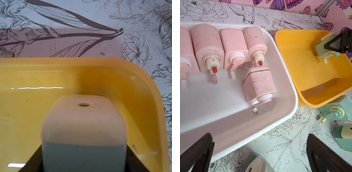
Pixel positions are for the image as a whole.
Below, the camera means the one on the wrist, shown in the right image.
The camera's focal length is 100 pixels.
How far are you from the white tray at 201,107? Measure from the fingertips. No need to be exact. Write numbers in words.
eighteen centimetres
